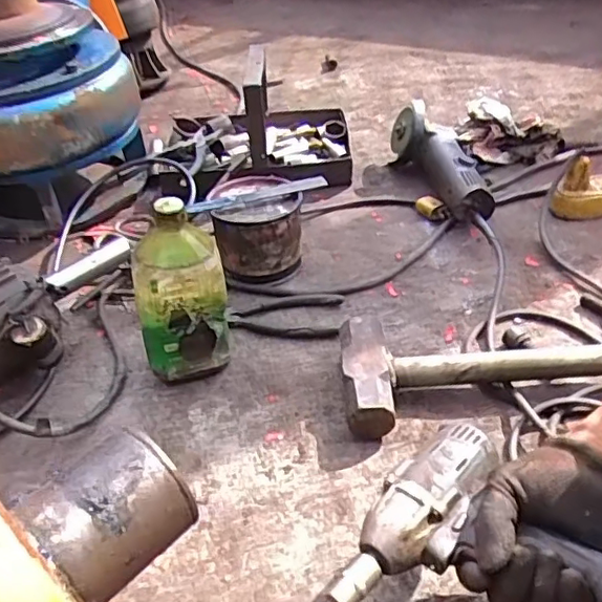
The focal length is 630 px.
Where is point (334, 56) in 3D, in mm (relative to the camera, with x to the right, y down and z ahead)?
(76, -567, 1461)

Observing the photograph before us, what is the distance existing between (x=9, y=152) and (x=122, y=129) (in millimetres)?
171

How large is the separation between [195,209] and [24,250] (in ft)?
1.159

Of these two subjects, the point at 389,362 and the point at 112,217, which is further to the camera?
the point at 112,217

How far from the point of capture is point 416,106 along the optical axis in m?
1.004

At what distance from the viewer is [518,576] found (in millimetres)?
425

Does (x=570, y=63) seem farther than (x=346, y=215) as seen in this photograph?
Yes

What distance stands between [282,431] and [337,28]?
1.272 metres

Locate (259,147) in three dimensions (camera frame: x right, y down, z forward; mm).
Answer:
(-74, -274, 1125)

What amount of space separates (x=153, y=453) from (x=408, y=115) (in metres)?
0.814

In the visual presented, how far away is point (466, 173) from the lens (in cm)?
90.4

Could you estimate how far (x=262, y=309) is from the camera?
2.652ft

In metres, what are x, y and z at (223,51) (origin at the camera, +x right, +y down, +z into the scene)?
(-0.194, -0.627, 1.589)

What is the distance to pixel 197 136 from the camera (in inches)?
42.49

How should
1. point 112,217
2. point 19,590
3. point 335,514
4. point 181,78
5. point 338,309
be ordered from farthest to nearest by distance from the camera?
point 181,78
point 112,217
point 338,309
point 335,514
point 19,590

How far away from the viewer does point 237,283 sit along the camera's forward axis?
0.847 metres

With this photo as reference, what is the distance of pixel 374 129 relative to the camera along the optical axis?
1.183 m

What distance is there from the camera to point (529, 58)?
1347 mm

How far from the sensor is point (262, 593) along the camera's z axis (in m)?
0.528

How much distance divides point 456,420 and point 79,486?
1.394 feet

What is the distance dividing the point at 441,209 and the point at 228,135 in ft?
1.357

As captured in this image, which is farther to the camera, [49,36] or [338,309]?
[49,36]

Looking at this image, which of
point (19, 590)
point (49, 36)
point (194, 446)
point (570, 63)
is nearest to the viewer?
point (19, 590)
